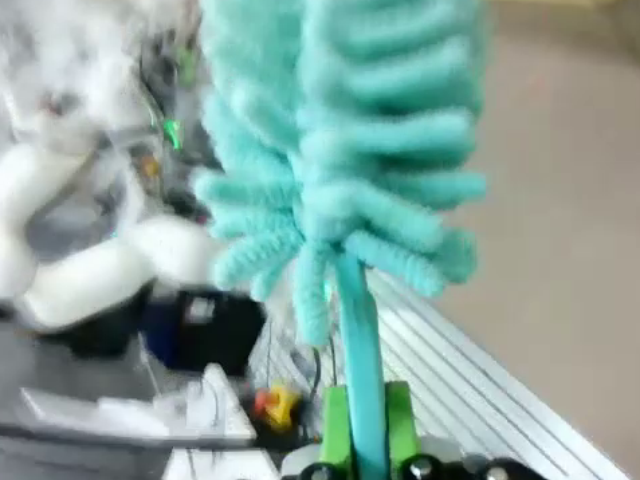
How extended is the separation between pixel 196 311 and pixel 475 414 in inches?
76.26

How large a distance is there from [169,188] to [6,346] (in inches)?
99.88

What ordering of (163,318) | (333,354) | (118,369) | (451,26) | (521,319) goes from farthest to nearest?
(118,369) > (163,318) > (333,354) > (521,319) > (451,26)

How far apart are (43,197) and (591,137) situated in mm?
918

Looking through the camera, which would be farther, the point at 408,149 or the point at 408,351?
the point at 408,351

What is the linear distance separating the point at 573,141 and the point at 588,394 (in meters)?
0.298

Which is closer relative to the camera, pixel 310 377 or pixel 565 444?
pixel 565 444

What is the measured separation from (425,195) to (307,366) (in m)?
0.978

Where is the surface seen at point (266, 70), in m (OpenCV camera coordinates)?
(-0.013, -0.041, 0.112)

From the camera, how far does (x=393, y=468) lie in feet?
0.349

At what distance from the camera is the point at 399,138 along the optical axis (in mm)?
102

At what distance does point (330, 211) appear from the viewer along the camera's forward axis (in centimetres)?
10.3

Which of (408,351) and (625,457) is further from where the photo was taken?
(408,351)

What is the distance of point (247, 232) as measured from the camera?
0.389 feet

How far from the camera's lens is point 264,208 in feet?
0.380

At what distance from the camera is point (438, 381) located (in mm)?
749

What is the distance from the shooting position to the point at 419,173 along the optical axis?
0.109 meters

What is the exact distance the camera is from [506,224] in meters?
0.579

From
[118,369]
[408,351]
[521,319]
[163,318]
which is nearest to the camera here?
[521,319]

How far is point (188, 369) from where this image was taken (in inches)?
96.02

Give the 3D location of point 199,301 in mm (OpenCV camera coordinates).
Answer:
(-626, 309, 2434)

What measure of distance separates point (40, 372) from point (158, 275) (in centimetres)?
345.2

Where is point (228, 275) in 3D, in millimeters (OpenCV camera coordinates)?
(-23, 9, 121)
